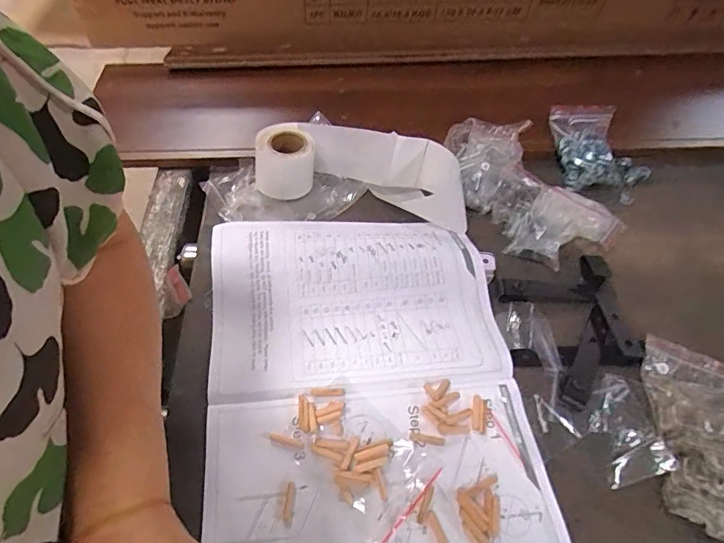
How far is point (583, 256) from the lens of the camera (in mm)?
541

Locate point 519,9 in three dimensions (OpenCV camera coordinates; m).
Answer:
(0.264, -0.447, 0.825)

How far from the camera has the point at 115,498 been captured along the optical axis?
0.221m

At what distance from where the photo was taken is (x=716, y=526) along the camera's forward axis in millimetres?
372

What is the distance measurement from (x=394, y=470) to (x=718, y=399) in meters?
0.292

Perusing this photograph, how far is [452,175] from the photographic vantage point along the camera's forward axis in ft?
1.861

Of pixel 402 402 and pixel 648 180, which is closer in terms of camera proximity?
pixel 402 402

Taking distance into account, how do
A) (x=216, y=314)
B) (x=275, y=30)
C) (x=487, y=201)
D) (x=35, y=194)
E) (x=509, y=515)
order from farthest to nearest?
(x=275, y=30)
(x=487, y=201)
(x=216, y=314)
(x=509, y=515)
(x=35, y=194)

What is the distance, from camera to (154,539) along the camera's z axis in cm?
20.8

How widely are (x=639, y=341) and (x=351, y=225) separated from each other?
0.309m

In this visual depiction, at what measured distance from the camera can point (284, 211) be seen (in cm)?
55.6

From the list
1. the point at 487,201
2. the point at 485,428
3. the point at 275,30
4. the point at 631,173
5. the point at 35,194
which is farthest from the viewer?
the point at 275,30

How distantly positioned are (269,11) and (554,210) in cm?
58.2

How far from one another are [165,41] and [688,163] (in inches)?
32.05

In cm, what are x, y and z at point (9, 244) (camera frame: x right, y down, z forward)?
(-15.7, -1.2, 19.2)

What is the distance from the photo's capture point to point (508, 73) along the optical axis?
30.90 inches

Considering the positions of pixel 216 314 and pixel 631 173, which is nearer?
pixel 216 314

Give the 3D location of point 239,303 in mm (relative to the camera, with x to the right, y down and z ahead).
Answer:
(-130, 34, 477)

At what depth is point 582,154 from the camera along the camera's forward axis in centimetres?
61.8

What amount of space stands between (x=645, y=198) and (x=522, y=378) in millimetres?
346

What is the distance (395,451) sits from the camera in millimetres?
402

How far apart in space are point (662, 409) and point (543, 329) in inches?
4.51

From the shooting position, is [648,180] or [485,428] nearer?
[485,428]
